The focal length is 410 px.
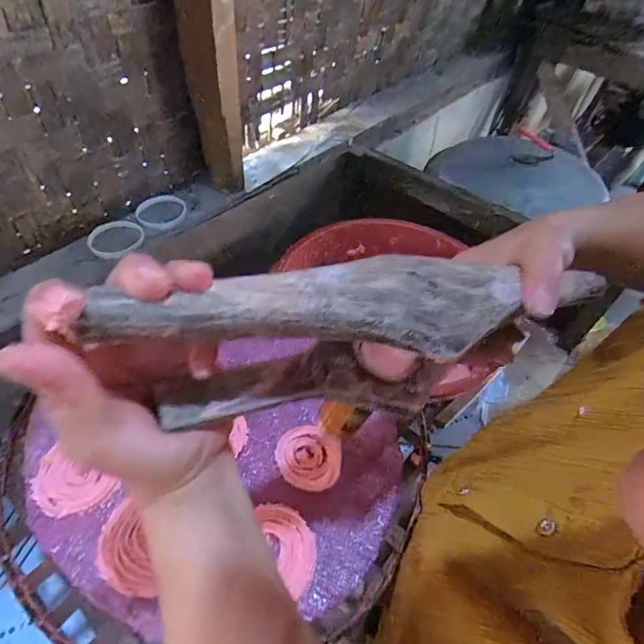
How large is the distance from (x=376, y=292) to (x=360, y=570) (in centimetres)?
25.4

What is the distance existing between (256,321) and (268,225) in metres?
0.636

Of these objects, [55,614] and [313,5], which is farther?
[313,5]

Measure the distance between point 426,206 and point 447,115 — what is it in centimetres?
75.7

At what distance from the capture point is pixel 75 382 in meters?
0.150

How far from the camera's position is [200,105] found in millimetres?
719

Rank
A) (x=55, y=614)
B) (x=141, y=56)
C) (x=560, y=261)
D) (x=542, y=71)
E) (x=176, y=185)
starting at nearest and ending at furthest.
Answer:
1. (x=560, y=261)
2. (x=55, y=614)
3. (x=141, y=56)
4. (x=176, y=185)
5. (x=542, y=71)

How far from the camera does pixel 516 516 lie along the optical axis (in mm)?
276

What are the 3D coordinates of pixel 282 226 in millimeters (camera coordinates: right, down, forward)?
(-75, -181, 786)

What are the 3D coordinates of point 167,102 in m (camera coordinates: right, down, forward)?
(-0.261, -0.369, 0.699)

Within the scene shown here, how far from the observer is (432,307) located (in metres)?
0.209

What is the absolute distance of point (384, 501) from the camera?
14.59 inches

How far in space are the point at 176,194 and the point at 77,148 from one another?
0.630 ft

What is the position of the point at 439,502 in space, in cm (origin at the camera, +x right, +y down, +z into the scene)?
(9.3, 14.3, 32.9)

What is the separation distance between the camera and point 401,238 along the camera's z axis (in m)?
0.743

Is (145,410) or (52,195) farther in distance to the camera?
(52,195)

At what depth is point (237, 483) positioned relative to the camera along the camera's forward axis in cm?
23.3

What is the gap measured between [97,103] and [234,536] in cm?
67.1

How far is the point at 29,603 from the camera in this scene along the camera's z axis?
310 mm

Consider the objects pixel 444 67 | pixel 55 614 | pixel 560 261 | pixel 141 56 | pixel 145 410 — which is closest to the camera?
pixel 145 410

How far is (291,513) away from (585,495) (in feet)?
0.725

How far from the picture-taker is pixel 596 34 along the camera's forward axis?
1.329 m

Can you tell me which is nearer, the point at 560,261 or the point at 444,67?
the point at 560,261
